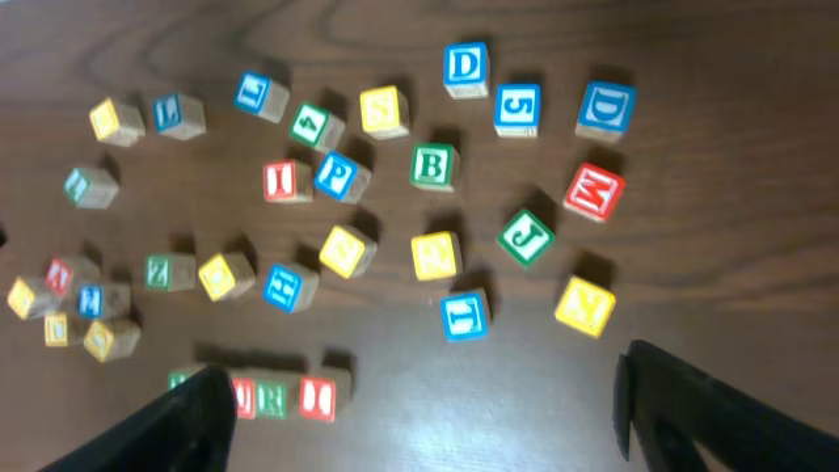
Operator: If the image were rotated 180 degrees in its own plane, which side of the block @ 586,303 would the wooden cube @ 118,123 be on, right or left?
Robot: right
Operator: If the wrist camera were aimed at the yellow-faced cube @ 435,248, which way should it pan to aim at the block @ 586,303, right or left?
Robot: right
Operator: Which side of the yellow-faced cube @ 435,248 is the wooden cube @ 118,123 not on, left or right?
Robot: right
